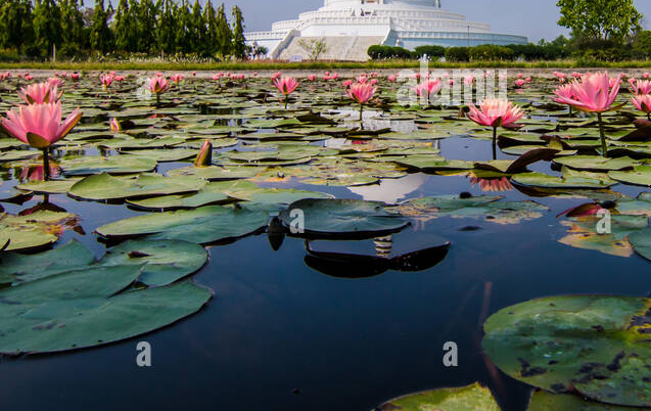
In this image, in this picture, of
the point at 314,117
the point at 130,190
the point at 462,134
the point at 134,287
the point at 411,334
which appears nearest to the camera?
the point at 411,334

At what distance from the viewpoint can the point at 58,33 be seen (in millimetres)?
29827

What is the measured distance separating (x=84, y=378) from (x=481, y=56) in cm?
2963

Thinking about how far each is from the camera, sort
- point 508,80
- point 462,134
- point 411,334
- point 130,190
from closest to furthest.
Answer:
point 411,334 < point 130,190 < point 462,134 < point 508,80

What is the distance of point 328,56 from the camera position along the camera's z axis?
35.8 meters

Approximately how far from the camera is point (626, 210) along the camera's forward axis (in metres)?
2.03

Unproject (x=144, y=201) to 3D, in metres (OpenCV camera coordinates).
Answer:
(-0.64, -0.03, 2.44)

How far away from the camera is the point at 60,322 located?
135cm

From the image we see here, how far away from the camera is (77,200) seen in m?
2.61

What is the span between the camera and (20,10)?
29302mm

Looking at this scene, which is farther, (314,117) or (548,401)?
(314,117)

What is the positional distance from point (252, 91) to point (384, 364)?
8.35 m

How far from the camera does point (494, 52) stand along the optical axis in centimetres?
2949

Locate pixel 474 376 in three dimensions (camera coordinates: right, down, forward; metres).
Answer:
(0.26, 0.30, 1.05)

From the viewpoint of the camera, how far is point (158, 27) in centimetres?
3126

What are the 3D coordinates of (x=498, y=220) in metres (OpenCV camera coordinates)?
(0.58, 0.05, 1.97)

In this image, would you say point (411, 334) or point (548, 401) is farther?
point (411, 334)

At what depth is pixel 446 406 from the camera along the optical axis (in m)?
0.93

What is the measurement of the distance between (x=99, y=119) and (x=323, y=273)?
4317 mm

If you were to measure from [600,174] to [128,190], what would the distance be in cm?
200

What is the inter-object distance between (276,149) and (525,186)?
5.13 ft

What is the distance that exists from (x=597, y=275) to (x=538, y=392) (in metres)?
0.62
